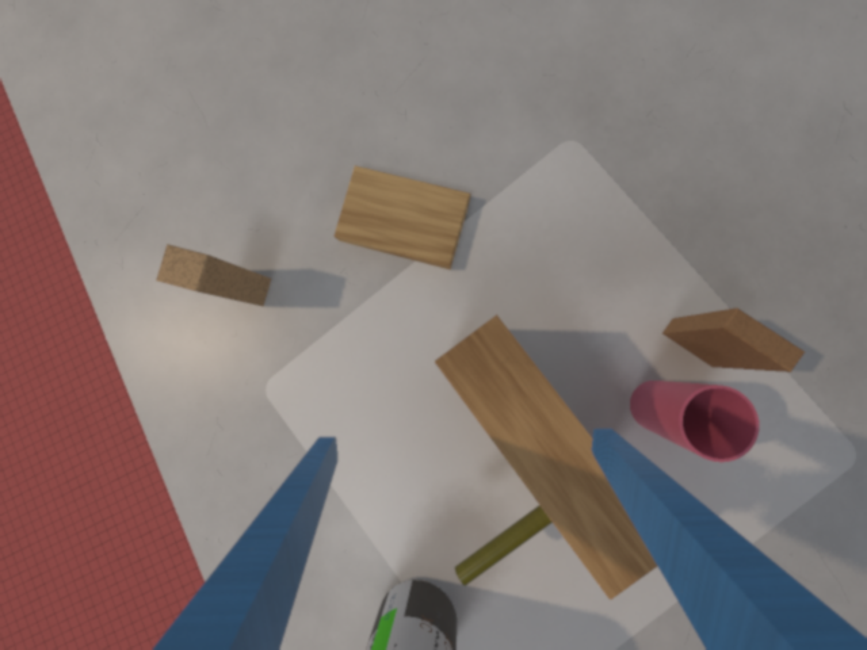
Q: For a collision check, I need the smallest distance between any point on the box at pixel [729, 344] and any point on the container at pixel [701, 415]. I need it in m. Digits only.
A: 0.023
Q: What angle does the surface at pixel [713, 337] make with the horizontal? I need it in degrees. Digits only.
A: 90
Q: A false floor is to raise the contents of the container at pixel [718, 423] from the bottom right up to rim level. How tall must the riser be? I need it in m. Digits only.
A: 0.064
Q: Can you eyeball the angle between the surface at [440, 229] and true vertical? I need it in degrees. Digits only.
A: 90
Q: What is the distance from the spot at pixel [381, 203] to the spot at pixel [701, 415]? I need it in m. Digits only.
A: 0.246
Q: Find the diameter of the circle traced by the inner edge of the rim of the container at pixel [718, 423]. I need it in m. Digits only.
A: 0.035
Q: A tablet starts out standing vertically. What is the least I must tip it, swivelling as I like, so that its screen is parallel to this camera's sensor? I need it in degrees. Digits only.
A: 84
